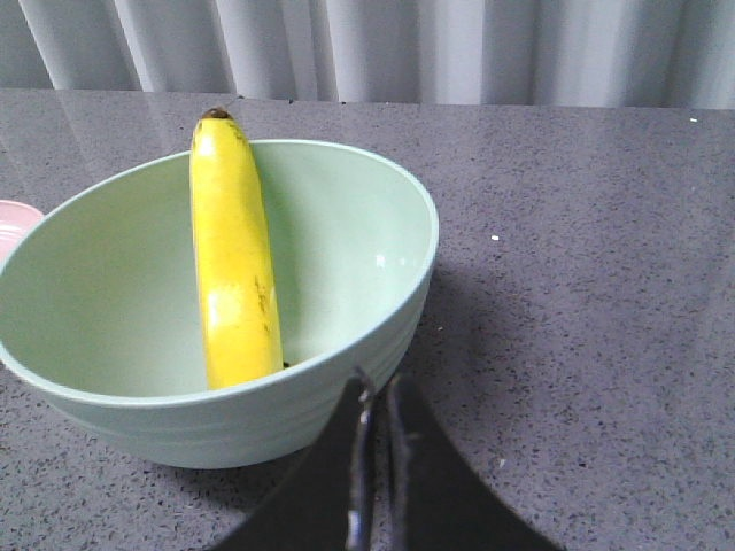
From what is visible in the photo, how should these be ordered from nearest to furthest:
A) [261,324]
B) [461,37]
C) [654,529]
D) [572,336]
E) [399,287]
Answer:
[654,529]
[261,324]
[399,287]
[572,336]
[461,37]

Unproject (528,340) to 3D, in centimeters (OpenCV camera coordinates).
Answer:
(8.9, 4.3, 31.8)

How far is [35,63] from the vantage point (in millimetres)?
785

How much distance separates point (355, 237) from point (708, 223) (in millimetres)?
252

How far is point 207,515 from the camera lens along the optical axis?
24.8 cm

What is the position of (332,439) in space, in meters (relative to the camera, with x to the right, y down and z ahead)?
(-0.006, 0.027, 0.087)

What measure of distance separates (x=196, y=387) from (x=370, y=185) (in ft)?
0.467

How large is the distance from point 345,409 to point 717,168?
1.520 ft

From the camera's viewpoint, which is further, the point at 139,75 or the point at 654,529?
the point at 139,75

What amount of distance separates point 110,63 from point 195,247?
579 millimetres

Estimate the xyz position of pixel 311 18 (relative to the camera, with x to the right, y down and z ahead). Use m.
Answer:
(-0.066, -0.266, 0.616)

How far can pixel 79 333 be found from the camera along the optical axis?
269mm

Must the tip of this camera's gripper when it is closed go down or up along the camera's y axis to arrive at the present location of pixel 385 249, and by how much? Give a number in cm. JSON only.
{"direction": "up", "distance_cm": 4.0}

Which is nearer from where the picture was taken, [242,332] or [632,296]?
[242,332]

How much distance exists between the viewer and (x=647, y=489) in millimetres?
243

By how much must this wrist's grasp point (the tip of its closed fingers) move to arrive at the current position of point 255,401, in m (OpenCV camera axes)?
(-0.039, 0.014, 0.069)

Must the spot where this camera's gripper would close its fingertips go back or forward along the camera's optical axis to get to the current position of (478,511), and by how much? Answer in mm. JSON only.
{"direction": "back", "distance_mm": 49}

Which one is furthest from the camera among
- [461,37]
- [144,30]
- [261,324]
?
[144,30]

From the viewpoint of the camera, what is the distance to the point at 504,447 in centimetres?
26.5

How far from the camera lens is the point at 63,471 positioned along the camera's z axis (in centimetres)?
27.1

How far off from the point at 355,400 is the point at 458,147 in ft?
1.477

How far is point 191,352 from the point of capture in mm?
312

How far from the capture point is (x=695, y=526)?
22.9 cm

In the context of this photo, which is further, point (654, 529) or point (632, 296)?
point (632, 296)

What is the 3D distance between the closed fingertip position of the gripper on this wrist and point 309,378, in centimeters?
7.6

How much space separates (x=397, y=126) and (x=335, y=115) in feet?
0.252

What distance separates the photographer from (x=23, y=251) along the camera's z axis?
0.257m
